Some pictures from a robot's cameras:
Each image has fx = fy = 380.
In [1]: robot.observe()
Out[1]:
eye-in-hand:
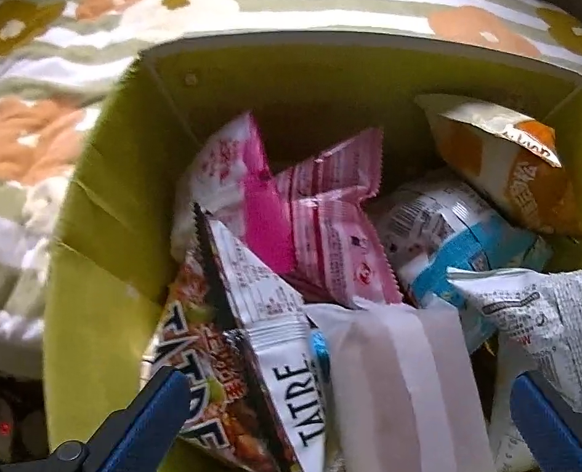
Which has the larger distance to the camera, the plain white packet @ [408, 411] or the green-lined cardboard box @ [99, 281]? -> green-lined cardboard box
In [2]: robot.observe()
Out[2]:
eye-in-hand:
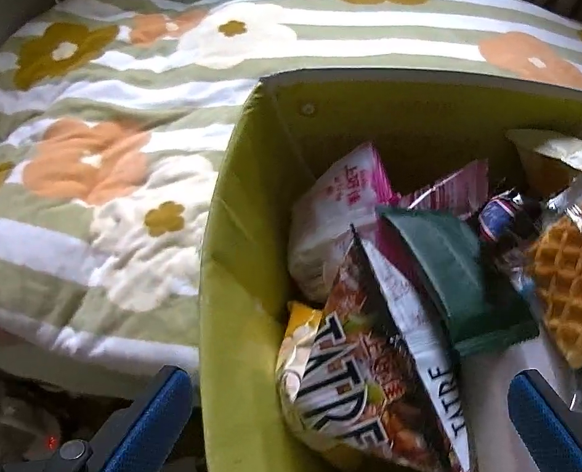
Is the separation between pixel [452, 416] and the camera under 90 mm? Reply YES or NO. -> NO
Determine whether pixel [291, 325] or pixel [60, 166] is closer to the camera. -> pixel [291, 325]
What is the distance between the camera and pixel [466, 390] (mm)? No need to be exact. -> 142
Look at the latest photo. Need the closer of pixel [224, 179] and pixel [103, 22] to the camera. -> pixel [224, 179]
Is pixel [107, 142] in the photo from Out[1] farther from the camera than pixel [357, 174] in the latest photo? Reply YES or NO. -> NO
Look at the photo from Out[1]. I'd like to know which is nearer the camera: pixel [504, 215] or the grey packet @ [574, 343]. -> grey packet @ [574, 343]
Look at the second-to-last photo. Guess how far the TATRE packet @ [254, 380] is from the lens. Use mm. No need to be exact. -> 131
